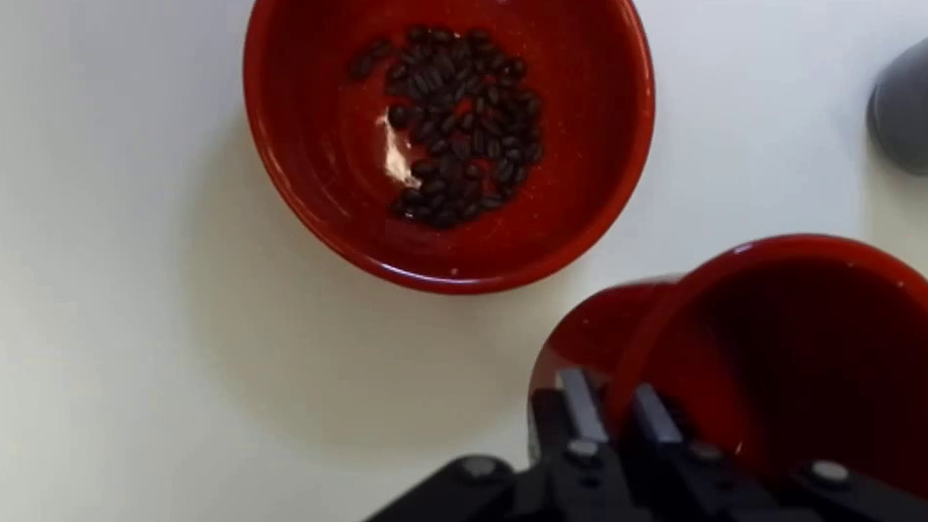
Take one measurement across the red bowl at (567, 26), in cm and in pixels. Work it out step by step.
Physical size ~ 15.4 cm
Opposite edges: (255, 139), (650, 139)
Size in pixels = 650 - 255 = 395 px
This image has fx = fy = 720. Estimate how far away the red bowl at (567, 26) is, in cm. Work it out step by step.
Depth = focal length * physical size / size in pixels = 720 * 15.4 / 395 = 28.1 cm
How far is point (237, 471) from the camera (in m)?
0.321
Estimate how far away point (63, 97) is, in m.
0.310
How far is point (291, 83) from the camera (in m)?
0.288
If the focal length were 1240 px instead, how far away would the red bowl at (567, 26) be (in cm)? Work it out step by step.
Depth = focal length * physical size / size in pixels = 1240 * 15.4 / 395 = 48.3 cm
